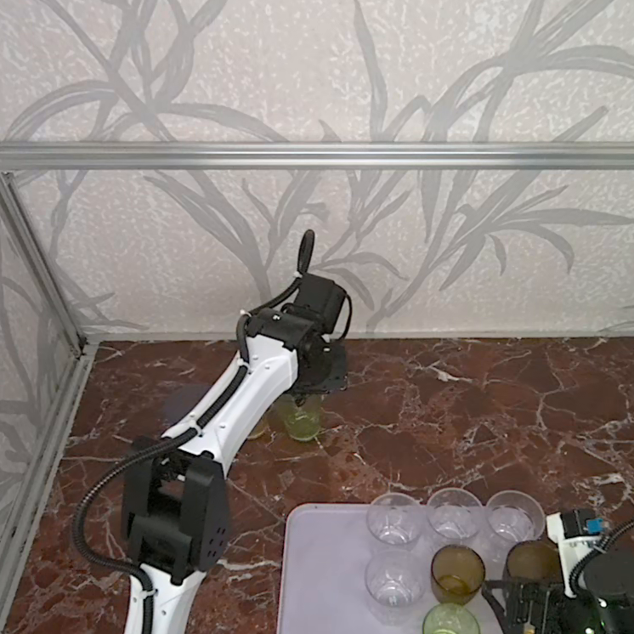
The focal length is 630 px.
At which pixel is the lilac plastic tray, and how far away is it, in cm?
(353, 599), 90.0 cm
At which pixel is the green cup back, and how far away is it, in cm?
(451, 631), 86.5 cm
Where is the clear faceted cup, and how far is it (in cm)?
(517, 515), 94.0 cm
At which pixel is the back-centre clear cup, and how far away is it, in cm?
(454, 514), 94.0 cm
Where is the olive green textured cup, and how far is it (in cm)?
(455, 574), 90.6 cm
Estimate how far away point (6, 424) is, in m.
1.058
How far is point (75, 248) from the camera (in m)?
1.120
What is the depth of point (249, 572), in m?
0.933
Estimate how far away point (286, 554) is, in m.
0.937
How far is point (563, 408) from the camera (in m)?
1.133
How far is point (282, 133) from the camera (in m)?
0.963
